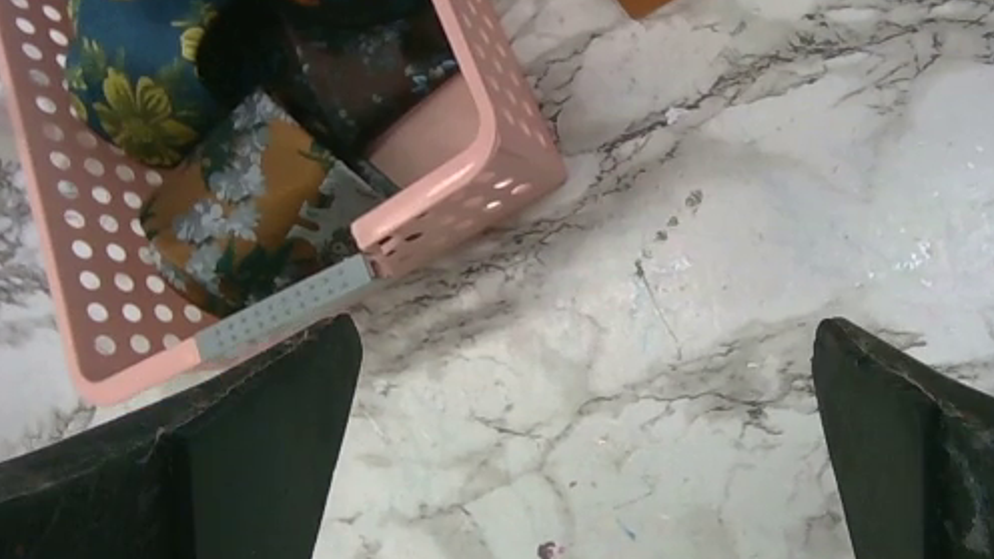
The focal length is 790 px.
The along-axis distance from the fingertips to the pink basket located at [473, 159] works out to 10.3 cm.
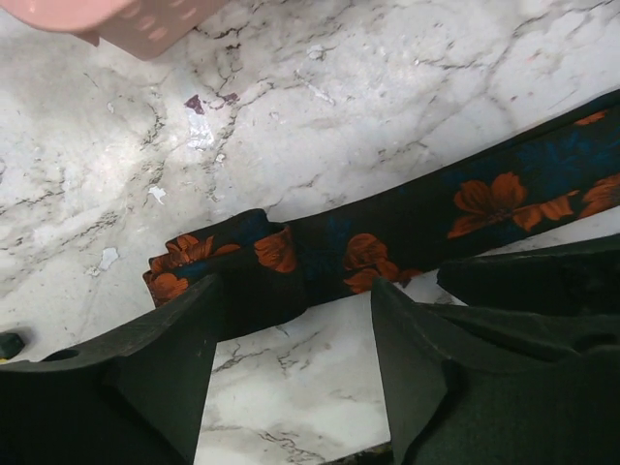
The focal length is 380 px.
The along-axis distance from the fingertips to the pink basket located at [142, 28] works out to 6.8 cm.
